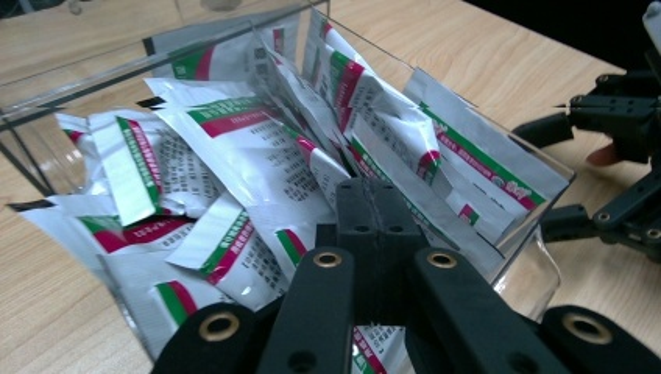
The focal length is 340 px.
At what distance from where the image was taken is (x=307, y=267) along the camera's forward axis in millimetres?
69

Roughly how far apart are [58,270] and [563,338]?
23.5 cm

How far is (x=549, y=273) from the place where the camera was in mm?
208

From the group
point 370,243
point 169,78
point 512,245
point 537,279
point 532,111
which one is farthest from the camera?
point 532,111

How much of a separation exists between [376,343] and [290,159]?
0.258 feet

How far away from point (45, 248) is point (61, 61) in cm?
18.1

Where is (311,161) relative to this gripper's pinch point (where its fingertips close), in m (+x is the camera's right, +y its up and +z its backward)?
(-0.018, 0.018, -0.024)

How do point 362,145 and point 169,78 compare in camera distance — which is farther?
point 169,78

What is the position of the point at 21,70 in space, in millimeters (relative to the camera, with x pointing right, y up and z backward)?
(-254, 96, -276)

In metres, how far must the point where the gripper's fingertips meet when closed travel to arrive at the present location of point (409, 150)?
0.03

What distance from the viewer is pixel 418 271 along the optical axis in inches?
2.75

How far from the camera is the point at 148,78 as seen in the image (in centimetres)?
14.4

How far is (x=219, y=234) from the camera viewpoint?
10.6 centimetres

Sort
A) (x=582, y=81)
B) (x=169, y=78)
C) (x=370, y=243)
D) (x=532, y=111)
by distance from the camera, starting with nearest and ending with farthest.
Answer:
1. (x=370, y=243)
2. (x=169, y=78)
3. (x=532, y=111)
4. (x=582, y=81)

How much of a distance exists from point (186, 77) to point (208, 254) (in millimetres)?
99

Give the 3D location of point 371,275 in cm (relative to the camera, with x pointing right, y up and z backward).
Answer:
(1.0, -2.1, -8.2)

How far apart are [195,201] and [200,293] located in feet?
0.14

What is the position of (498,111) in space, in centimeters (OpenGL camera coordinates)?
(15.1, 6.9, -30.5)

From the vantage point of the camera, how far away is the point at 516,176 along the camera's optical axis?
4.98 inches

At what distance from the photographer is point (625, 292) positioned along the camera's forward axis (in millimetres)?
204

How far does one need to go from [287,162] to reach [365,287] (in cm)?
7.2

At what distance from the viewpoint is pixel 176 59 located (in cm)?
15.3

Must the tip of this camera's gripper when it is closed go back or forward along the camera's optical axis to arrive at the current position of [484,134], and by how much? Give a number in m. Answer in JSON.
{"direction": "forward", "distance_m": 0.019}

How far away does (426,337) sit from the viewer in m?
0.07

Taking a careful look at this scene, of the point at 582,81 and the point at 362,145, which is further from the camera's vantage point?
the point at 582,81

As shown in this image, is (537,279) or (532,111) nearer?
(537,279)

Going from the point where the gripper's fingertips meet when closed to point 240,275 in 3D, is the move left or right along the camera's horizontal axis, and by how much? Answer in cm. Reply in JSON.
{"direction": "left", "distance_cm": 3.6}
